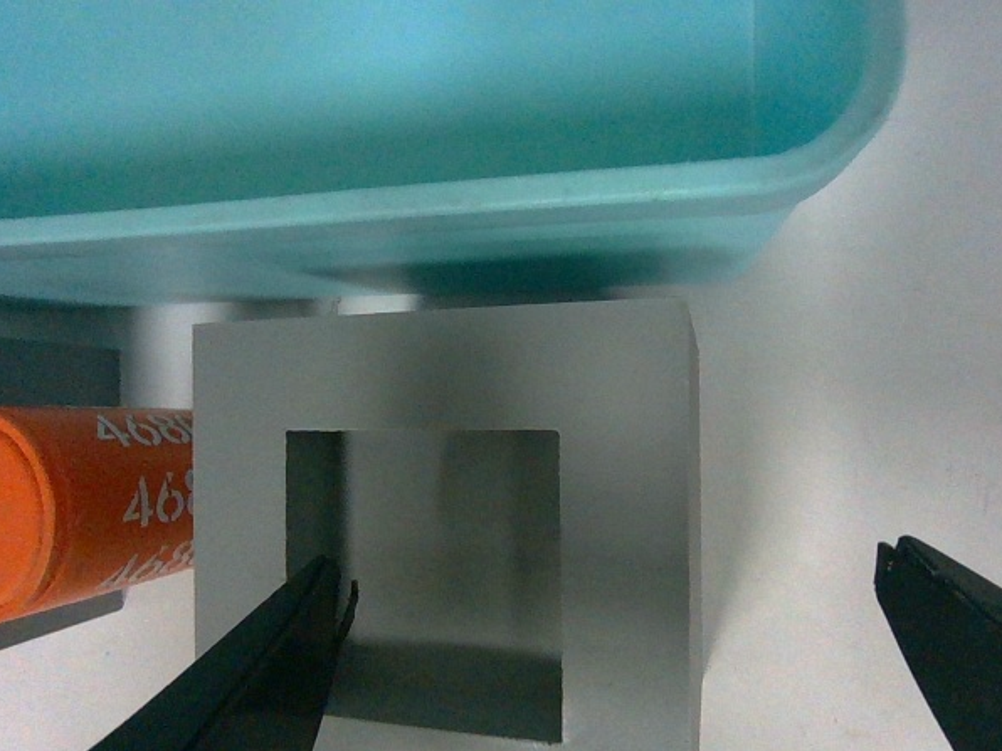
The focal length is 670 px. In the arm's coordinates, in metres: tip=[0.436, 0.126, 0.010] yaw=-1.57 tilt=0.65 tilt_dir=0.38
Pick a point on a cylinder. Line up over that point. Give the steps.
Cylinder: at (88, 483)
Spot straight below the gripper: (587, 557)
Error right in the image ≈ -0.109 m
Error up in the image ≈ 0.009 m
Image right, in the arm's axes = (cos(yaw), sin(yaw)) = (cos(-1.57), sin(-1.57)) = (0.001, -1.000)
Image up, in the arm's axes = (-sin(yaw), cos(yaw)) = (1.000, 0.001)
Move = error right * image right + error up * image up = -0.109 * (0.001, -1.000) + 0.009 * (1.000, 0.001) = (0.009, 0.109) m
Goal = tip + move = (0.436, 0.126) + (0.009, 0.109) = (0.445, 0.235) m
Distance to move = sqrt(0.009^2 + 0.109^2) = 0.109 m
Lined up before the move (within 0.02 m)? 0.109 >= 0.02, so no
